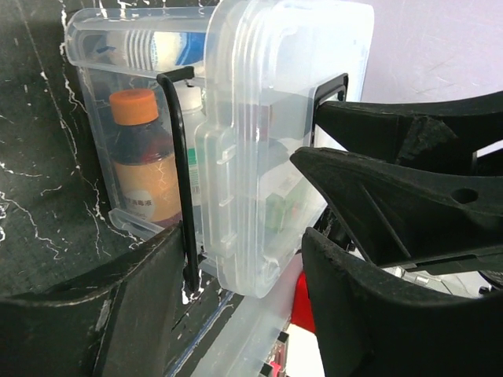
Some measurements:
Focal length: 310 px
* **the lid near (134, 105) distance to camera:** 18.4 centimeters.
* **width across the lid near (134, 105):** 2.8 centimeters.
